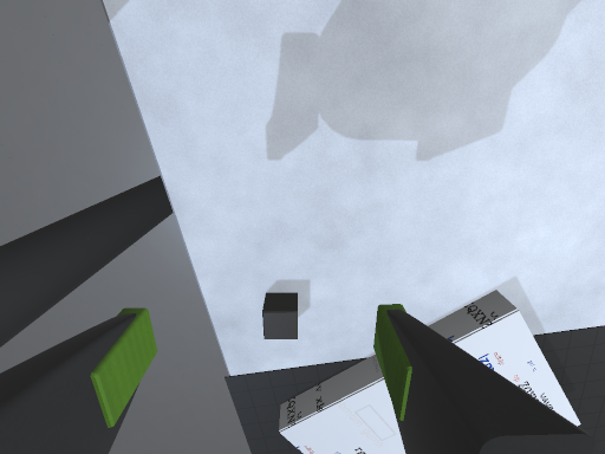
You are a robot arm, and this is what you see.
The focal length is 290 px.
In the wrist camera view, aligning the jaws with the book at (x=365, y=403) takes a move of 57mm to the right and 122mm down.
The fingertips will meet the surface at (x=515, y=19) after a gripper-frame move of 116mm to the right, 106mm up and 89mm forward.
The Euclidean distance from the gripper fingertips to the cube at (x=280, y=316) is 86mm.
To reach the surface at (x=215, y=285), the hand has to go left.
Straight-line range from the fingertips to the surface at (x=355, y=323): 127mm.
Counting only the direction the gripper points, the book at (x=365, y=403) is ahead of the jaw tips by 70mm.
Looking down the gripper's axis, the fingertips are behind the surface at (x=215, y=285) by 92mm.
